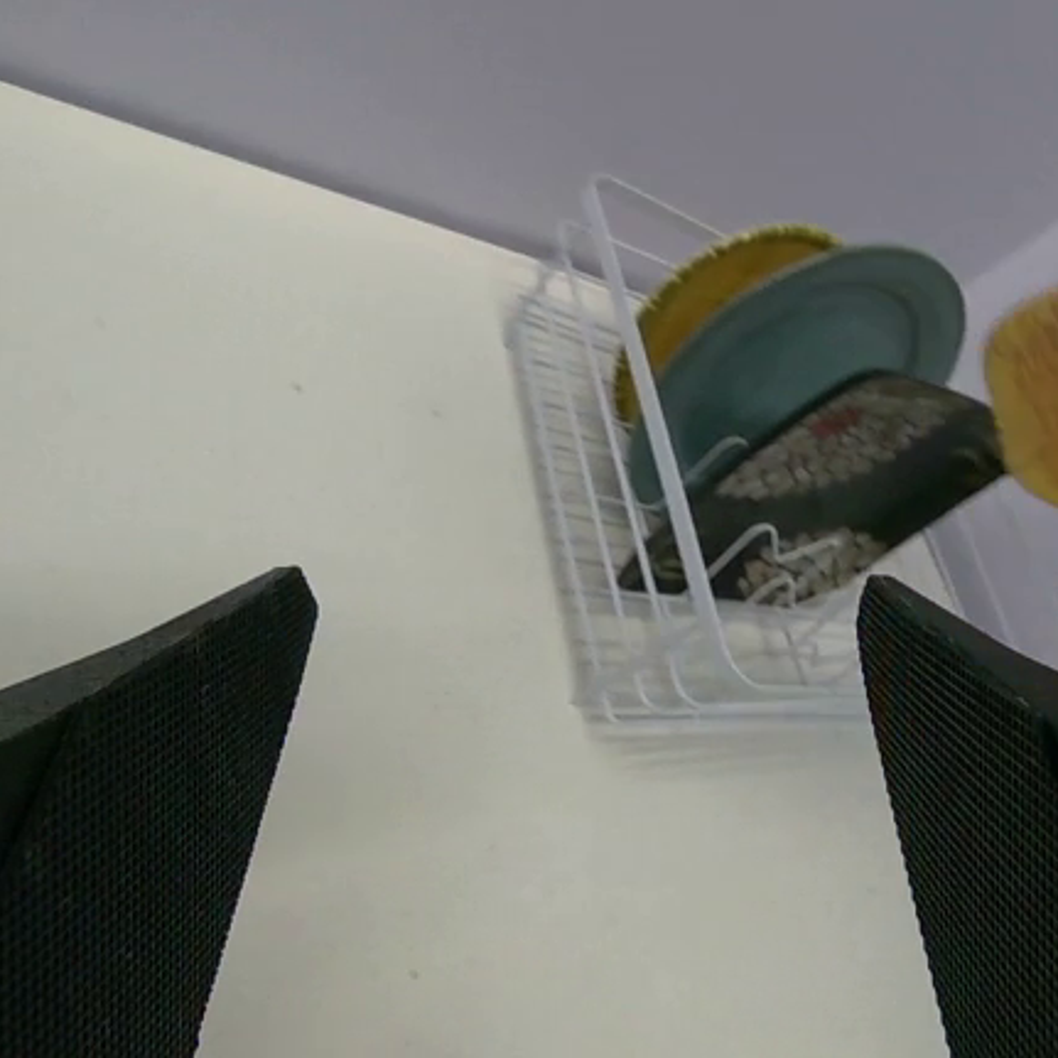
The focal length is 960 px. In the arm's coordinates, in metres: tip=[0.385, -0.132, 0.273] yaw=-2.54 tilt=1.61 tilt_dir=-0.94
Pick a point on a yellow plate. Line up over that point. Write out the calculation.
Yellow plate: pixel (749, 258)
Where the gripper would land: (61, 955)
Gap right in the picture ≈ 0.188 m
Gap up in the picture ≈ 0.377 m
Picture right, in the arm's axes = (cos(yaw), sin(yaw)) = (cos(-2.54), sin(-2.54)) = (-0.824, -0.566)
Picture up, in the arm's axes = (-sin(yaw), cos(yaw)) = (0.566, -0.824)
Move = gap right * picture right + gap up * picture up = 0.188 * (-0.824, -0.566) + 0.377 * (0.566, -0.824) = (0.058, -0.417) m
New position = tip + move = (0.385, -0.132) + (0.058, -0.417) = (0.443, -0.549) m
Length of the move = sqrt(0.058^2 + (-0.417)^2) = 0.421 m
Already lined up (within 0.02 m)? 0.421 >= 0.02, so no
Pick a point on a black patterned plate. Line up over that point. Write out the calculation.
Black patterned plate: pixel (892, 450)
Where the gripper would land: (61, 955)
Gap right in the picture ≈ 0.271 m
Gap up in the picture ≈ 0.268 m
Picture right, in the arm's axes = (cos(yaw), sin(yaw)) = (cos(-2.54), sin(-2.54)) = (-0.824, -0.566)
Picture up, in the arm's axes = (-sin(yaw), cos(yaw)) = (0.566, -0.824)
Move = gap right * picture right + gap up * picture up = 0.271 * (-0.824, -0.566) + 0.268 * (0.566, -0.824) = (-0.072, -0.374) m
New position = tip + move = (0.385, -0.132) + (-0.072, -0.374) = (0.313, -0.506) m
Length of the move = sqrt((-0.072)^2 + (-0.374)^2) = 0.381 m
Already lined up (within 0.02 m)? 0.381 >= 0.02, so no
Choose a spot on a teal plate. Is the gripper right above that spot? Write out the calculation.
Teal plate: pixel (875, 308)
Where the gripper would land: (61, 955)
Gap right in the picture ≈ 0.252 m
Gap up in the picture ≈ 0.352 m
Picture right, in the arm's axes = (cos(yaw), sin(yaw)) = (cos(-2.54), sin(-2.54)) = (-0.824, -0.566)
Picture up, in the arm's axes = (-sin(yaw), cos(yaw)) = (0.566, -0.824)
Move = gap right * picture right + gap up * picture up = 0.252 * (-0.824, -0.566) + 0.352 * (0.566, -0.824) = (-0.008, -0.433) m
New position = tip + move = (0.385, -0.132) + (-0.008, -0.433) = (0.377, -0.565) m
Length of the move = sqrt((-0.008)^2 + (-0.433)^2) = 0.433 m
Lined up (within 0.02 m)? 0.433 >= 0.02, so no
